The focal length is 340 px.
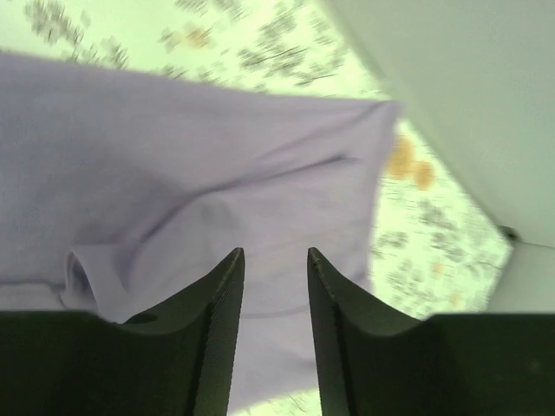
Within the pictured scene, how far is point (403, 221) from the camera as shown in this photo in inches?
12.51

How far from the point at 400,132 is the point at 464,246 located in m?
0.169

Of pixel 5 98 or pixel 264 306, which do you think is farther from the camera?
pixel 264 306

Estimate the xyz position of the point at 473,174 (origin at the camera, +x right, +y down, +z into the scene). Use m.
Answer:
(0.208, -0.040, 0.360)

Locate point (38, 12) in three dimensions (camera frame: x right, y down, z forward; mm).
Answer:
(-113, -94, 159)

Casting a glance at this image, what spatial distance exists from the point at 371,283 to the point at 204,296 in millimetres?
246

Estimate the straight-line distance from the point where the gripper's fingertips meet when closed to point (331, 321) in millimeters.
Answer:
66

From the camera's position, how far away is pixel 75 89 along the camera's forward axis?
0.171 metres

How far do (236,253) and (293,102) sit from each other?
0.140 metres

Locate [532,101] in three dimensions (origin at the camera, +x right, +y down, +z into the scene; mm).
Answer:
(182, -78, 240)

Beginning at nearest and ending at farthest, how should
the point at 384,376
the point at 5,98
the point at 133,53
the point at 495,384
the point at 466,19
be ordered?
the point at 495,384
the point at 384,376
the point at 5,98
the point at 133,53
the point at 466,19

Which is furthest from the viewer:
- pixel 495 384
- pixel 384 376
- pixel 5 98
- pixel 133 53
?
pixel 133 53

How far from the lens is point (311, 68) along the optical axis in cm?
24.1

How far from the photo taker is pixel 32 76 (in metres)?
0.162

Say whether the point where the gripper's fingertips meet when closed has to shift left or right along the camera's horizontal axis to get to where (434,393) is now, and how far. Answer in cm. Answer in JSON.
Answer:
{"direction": "right", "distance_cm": 1.9}

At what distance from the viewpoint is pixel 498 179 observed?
35.0cm

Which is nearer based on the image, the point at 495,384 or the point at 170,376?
the point at 495,384

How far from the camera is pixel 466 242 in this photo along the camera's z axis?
37.9 centimetres

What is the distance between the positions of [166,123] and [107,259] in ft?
0.278

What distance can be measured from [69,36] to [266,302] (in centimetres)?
20.0

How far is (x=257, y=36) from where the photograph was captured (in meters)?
0.216

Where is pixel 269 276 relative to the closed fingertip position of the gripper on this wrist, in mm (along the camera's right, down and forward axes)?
(-5, 29, 101)

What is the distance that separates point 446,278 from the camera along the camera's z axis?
369 millimetres

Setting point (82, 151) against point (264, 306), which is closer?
point (82, 151)

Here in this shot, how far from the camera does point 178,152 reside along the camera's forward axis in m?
0.202

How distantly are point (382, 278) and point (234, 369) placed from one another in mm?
155

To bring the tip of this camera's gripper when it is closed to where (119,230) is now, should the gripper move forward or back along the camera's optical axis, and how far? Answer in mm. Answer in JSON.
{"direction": "forward", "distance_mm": 43}
